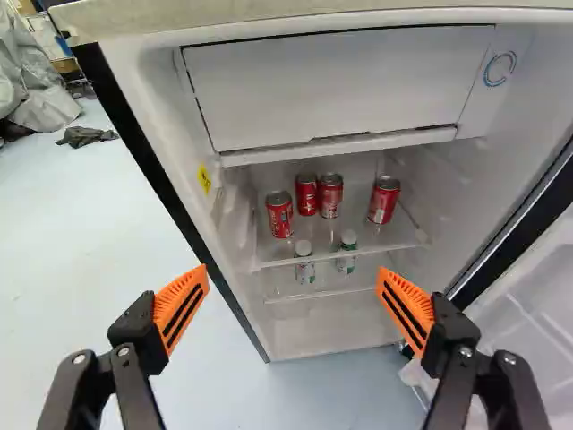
Which is further into the scene, pixel (257, 74) or the open fridge near (169, 116)?
a: pixel (257, 74)
b: the open fridge near (169, 116)
a

How far away from the viewer does pixel (500, 227) sit?
a: 32cm
b: 68cm
c: 148cm
d: 318cm
a

Let me know the depth of pixel (222, 142).
a: 50cm
b: 27cm
b

